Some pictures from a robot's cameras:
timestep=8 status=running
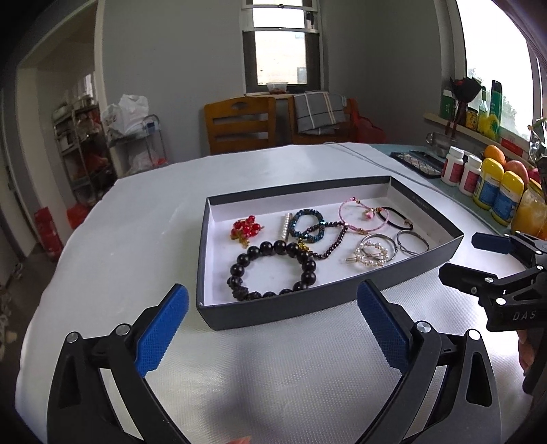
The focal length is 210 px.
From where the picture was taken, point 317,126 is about 1.08 m away.
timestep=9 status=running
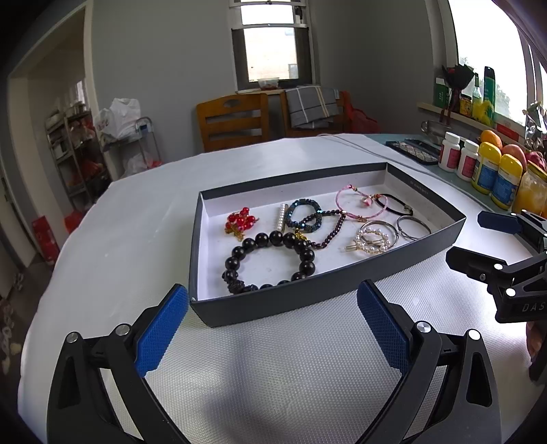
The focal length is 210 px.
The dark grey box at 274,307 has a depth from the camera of 0.15 m.
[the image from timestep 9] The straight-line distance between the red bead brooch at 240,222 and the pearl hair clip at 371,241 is 0.15 m.
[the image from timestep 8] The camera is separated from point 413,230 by 0.25 m.
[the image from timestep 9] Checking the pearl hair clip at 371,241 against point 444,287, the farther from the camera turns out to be the pearl hair clip at 371,241.
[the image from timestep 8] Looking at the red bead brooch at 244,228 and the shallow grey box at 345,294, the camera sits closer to the shallow grey box.
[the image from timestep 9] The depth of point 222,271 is 0.20 m.
